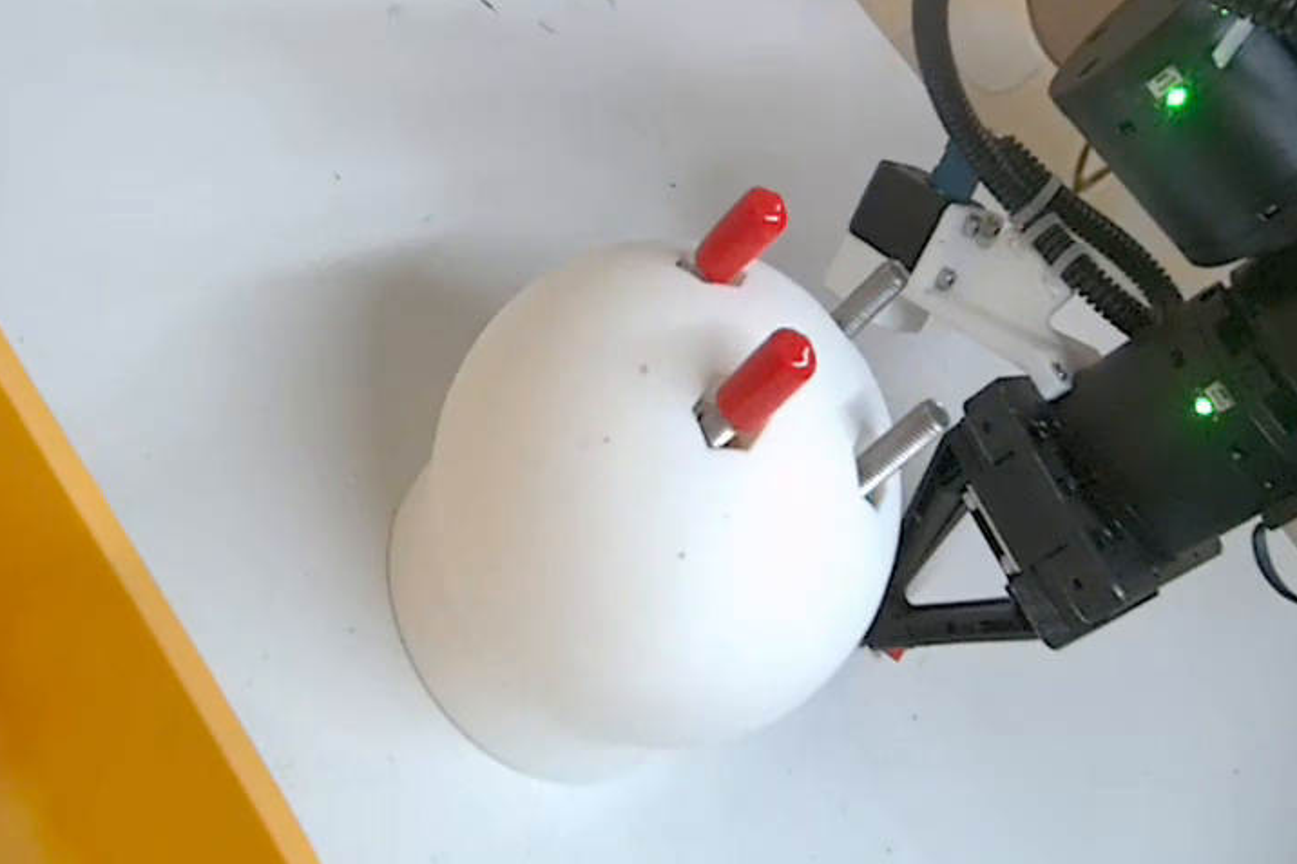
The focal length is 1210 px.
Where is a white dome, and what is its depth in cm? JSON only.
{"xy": [613, 547], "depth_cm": 25.2}
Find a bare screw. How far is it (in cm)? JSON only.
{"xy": [904, 446], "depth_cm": 26.4}
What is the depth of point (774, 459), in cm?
25.6
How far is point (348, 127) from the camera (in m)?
0.415
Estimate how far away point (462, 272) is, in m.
0.405
